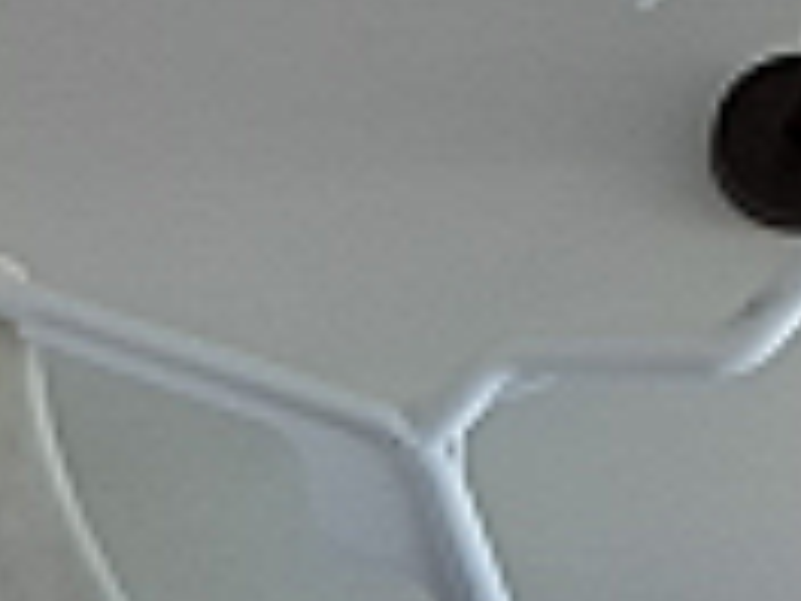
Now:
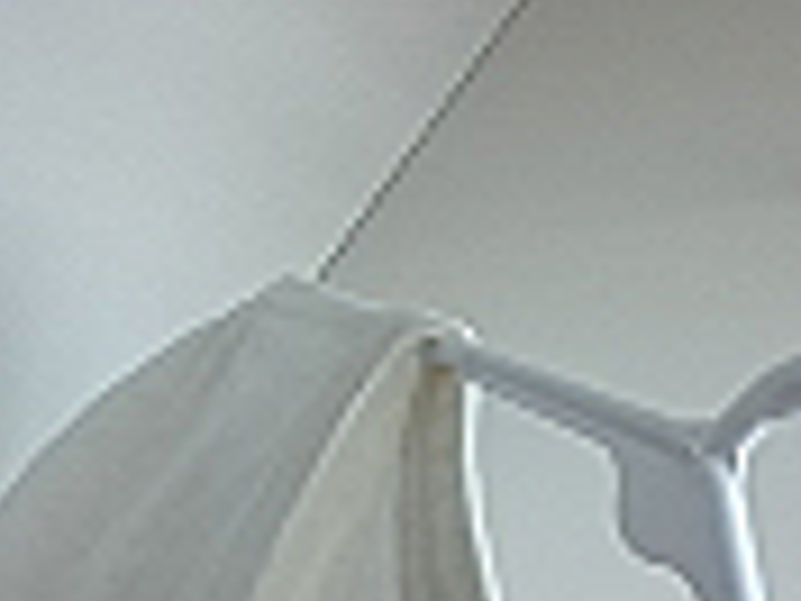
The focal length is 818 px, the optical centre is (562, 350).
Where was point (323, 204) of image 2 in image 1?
out of view
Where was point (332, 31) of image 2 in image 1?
out of view
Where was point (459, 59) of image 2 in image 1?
out of view
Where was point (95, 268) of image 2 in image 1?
out of view
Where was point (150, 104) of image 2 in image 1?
out of view
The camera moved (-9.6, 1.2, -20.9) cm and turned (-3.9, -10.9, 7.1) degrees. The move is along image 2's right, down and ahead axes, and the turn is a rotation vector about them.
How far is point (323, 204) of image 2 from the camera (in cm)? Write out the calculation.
Same point in image 1: out of view, so can't triangulate
Depth by eye: about 49.2 cm
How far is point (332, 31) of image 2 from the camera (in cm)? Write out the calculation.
Same point in image 1: out of view, so can't triangulate
Depth by eye: about 42.7 cm
